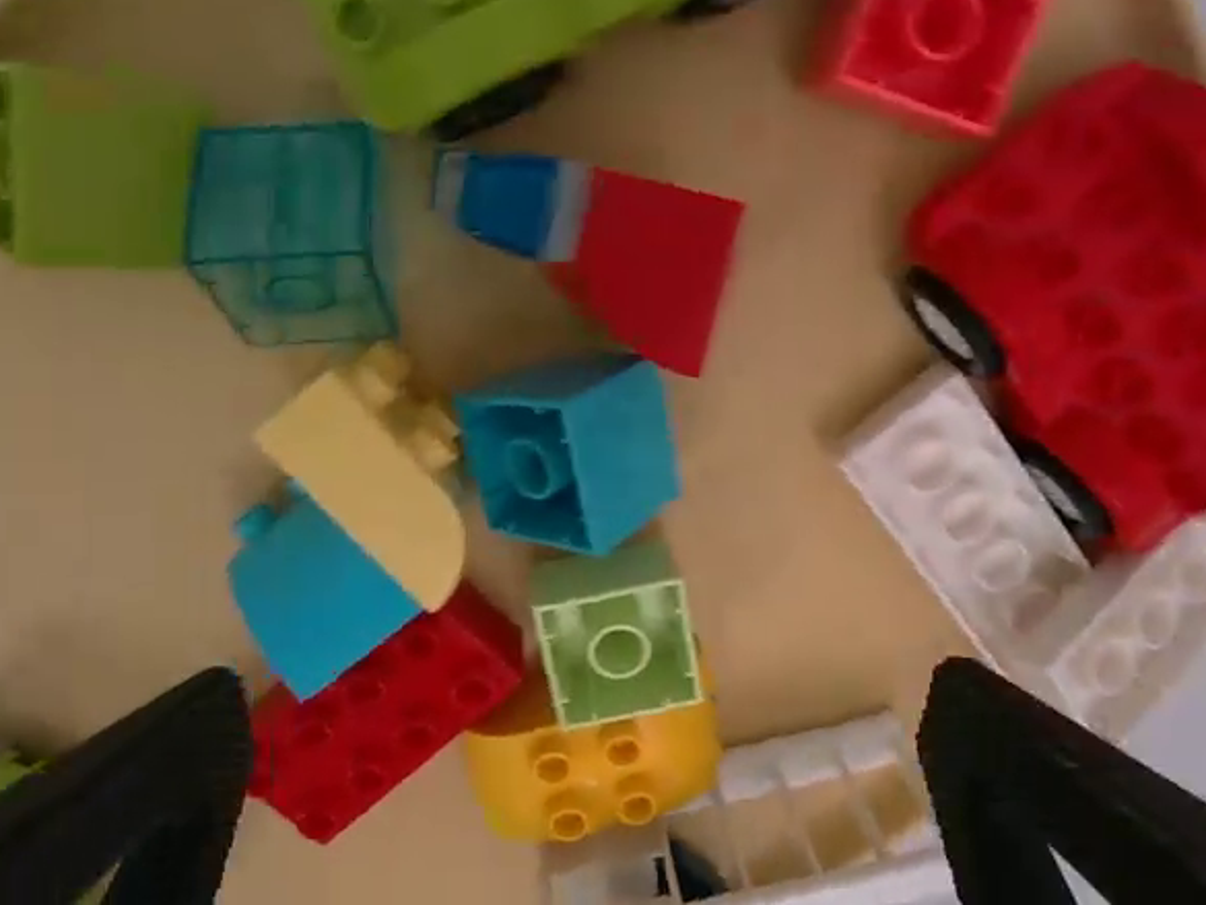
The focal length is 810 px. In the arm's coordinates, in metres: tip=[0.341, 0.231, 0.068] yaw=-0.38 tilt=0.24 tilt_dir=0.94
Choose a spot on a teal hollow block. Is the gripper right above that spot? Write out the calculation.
Teal hollow block: at (570, 436)
Going straight down, the gripper lands at: (566, 506)
Error right in the image ≈ 0.000 m
Error up in the image ≈ 0.018 m
Image right, in the arm's axes = (cos(yaw), sin(yaw)) = (cos(-0.38), sin(-0.38)) = (0.929, -0.371)
Image up, in the arm's axes = (-sin(yaw), cos(yaw)) = (0.371, 0.929)
Move = error right × image right + error up × image up = 0.000 × (0.929, -0.371) + 0.018 × (0.371, 0.929) = (0.007, 0.017) m
Goal = tip + move = (0.341, 0.231) + (0.007, 0.017) = (0.348, 0.248) m
Distance to move = √(0.007² + 0.017²) = 0.018 m
Lined up (within 0.02 m)? 0.018 < 0.02, so yes
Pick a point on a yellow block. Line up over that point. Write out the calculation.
Yellow block: at (363, 446)
Going straight down, the gripper lands at: (566, 506)
Error right in the image ≈ -0.038 m
Error up in the image ≈ 0.017 m
Image right, in the arm's axes = (cos(yaw), sin(yaw)) = (cos(-0.38), sin(-0.38)) = (0.929, -0.371)
Image up, in the arm's axes = (-sin(yaw), cos(yaw)) = (0.371, 0.929)
Move = error right × image right + error up × image up = -0.038 × (0.929, -0.371) + 0.017 × (0.371, 0.929) = (-0.029, 0.030) m
Goal = tip + move = (0.341, 0.231) + (-0.029, 0.030) = (0.312, 0.261) m
Distance to move = √((-0.029)² + 0.030²) = 0.042 m
Lined up already (within 0.02 m)? 0.042 ≥ 0.02, so no
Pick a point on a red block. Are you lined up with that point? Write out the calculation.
Red block: at (341, 749)
Going straight down, the gripper lands at: (566, 506)
Error right in the image ≈ -0.051 m
Error up in the image ≈ -0.056 m
Image right, in the arm's axes = (cos(yaw), sin(yaw)) = (cos(-0.38), sin(-0.38)) = (0.929, -0.371)
Image up, in the arm's axes = (-sin(yaw), cos(yaw)) = (0.371, 0.929)
Move = error right × image right + error up × image up = -0.051 × (0.929, -0.371) + (-0.056) × (0.371, 0.929) = (-0.068, -0.033) m
Goal = tip + move = (0.341, 0.231) + (-0.068, -0.033) = (0.273, 0.198) m
Distance to move = √((-0.068)² + (-0.033)²) = 0.076 m
Lined up (within 0.02 m)? 0.076 ≥ 0.02, so no
